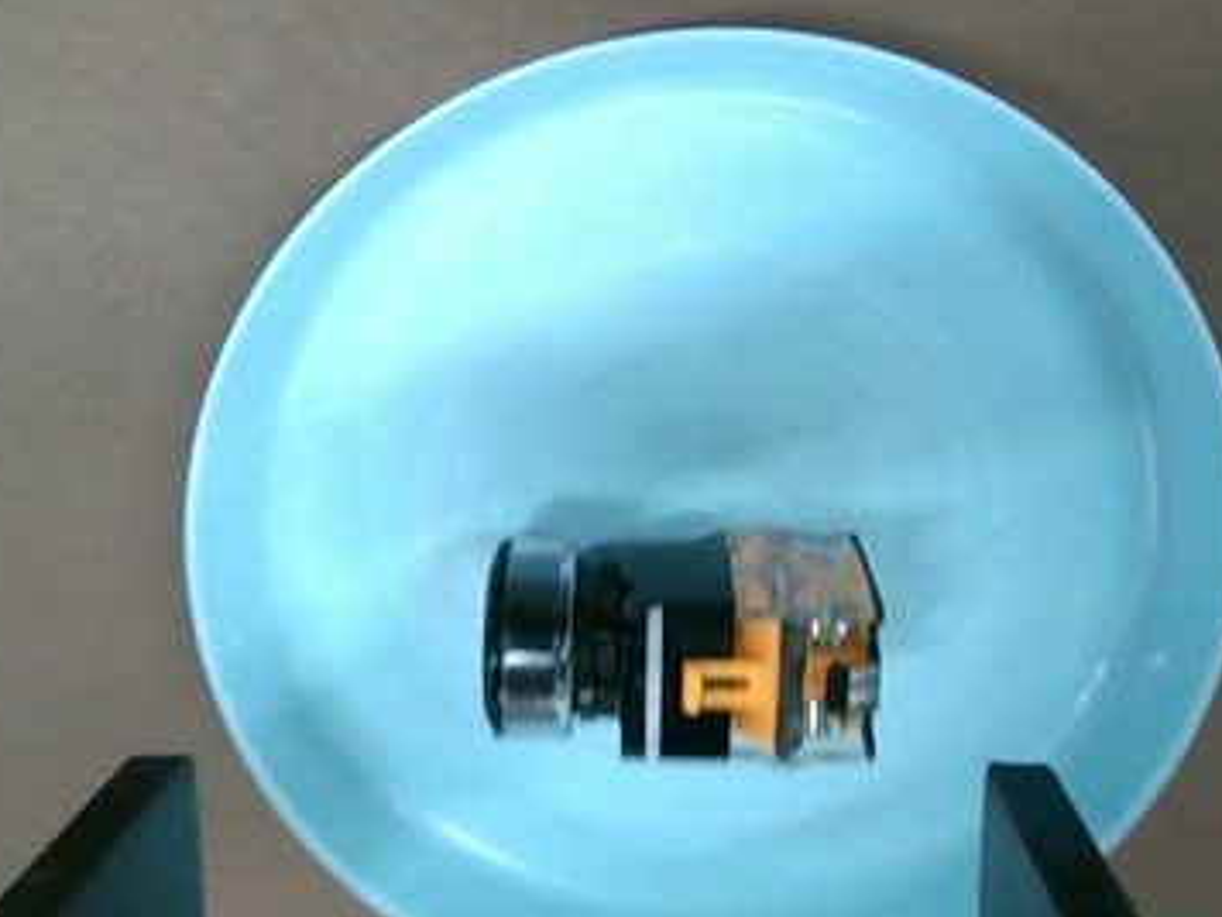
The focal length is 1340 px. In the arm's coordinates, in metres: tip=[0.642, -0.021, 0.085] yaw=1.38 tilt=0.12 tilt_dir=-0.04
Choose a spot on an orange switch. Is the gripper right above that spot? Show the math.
Orange switch: at (688, 650)
Going straight down, the gripper lands at: (604, 630)
Error right in the picture ≈ 0.014 m
Error up in the picture ≈ -0.002 m
Picture right, in the arm's axes = (cos(yaw), sin(yaw)) = (cos(1.38), sin(1.38)) = (0.190, 0.982)
Picture up, in the arm's axes = (-sin(yaw), cos(yaw)) = (-0.982, 0.190)
Move = error right * picture right + error up * picture up = 0.014 * (0.190, 0.982) + (-0.002) * (-0.982, 0.190) = (0.005, 0.013) m
Goal = tip + move = (0.642, -0.021) + (0.005, 0.013) = (0.647, -0.008) m
Length of the move = sqrt(0.005^2 + 0.013^2) = 0.014 m
Lined up (within 0.02 m)? 0.014 < 0.02, so yes
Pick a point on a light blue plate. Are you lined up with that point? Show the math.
Light blue plate: at (695, 231)
Going straight down, the gripper lands at: (604, 630)
Error right in the picture ≈ 0.017 m
Error up in the picture ≈ 0.063 m
Picture right, in the arm's axes = (cos(yaw), sin(yaw)) = (cos(1.38), sin(1.38)) = (0.190, 0.982)
Picture up, in the arm's axes = (-sin(yaw), cos(yaw)) = (-0.982, 0.190)
Move = error right * picture right + error up * picture up = 0.017 * (0.190, 0.982) + 0.063 * (-0.982, 0.190) = (-0.059, 0.029) m
Goal = tip + move = (0.642, -0.021) + (-0.059, 0.029) = (0.583, 0.008) m
Length of the move = sqrt((-0.059)^2 + 0.029^2) = 0.066 m
Lined up (within 0.02 m)? 0.066 >= 0.02, so no
